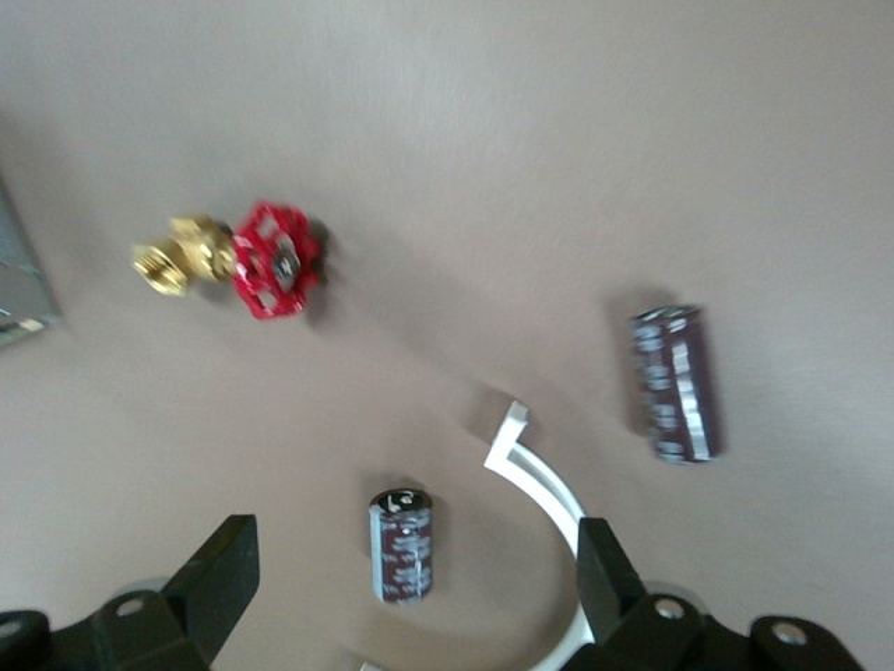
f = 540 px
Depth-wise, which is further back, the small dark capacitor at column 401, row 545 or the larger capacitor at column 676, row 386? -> I think the small dark capacitor.
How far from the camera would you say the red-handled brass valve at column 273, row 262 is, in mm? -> That's 223 millimeters.
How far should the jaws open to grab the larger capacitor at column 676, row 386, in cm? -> It measures about 2.7 centimeters.
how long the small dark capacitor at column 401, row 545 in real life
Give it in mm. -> About 55 millimeters, I think.
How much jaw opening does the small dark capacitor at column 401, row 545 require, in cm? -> It's about 2.9 centimeters across.
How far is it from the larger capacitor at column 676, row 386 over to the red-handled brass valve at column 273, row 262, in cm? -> roughly 17.2 centimeters
